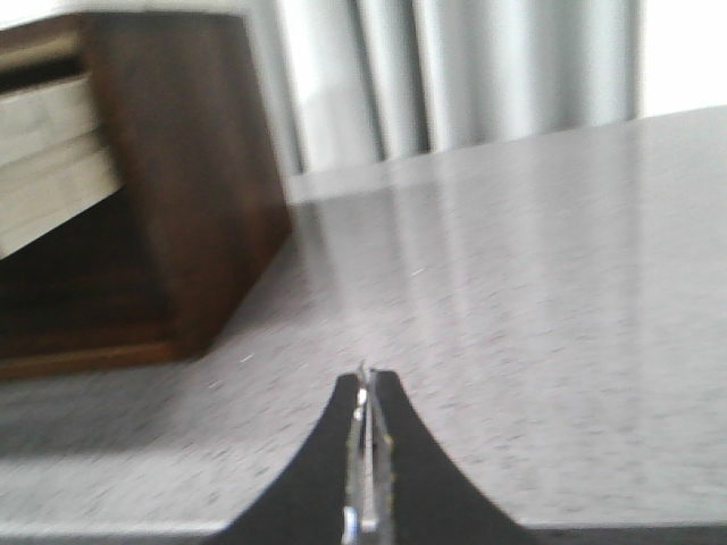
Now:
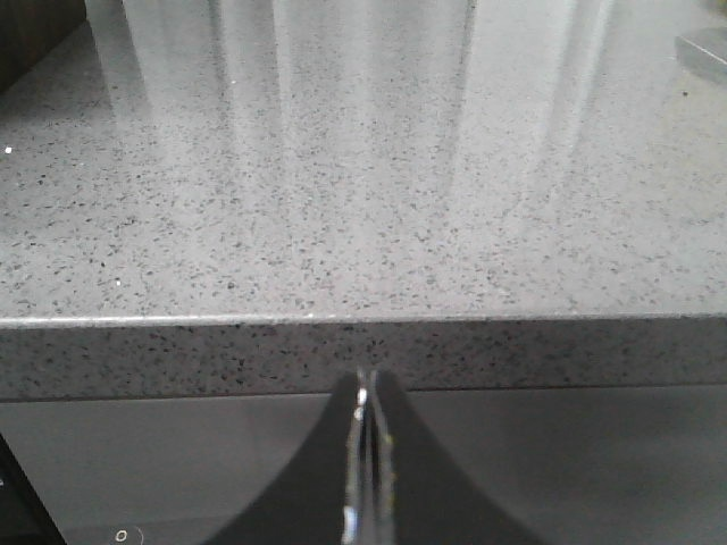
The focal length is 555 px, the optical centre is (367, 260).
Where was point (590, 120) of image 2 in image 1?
out of view
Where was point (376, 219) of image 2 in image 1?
[570, 409]
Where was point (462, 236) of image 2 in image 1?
[668, 425]
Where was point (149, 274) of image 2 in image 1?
hidden
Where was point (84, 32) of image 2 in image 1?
[294, 241]
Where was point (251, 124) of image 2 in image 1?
[436, 313]
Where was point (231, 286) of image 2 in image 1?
hidden
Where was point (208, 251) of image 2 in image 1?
hidden
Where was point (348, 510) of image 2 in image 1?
on the gripper
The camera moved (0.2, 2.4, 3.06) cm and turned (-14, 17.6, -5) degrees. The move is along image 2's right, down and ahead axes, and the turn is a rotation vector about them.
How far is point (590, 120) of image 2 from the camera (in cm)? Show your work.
Same point in image 1: out of view, so can't triangulate
Estimated depth ≈ 34.4 cm
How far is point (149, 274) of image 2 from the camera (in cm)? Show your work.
Same point in image 1: hidden, so can't triangulate
Estimated depth ≈ 21.5 cm
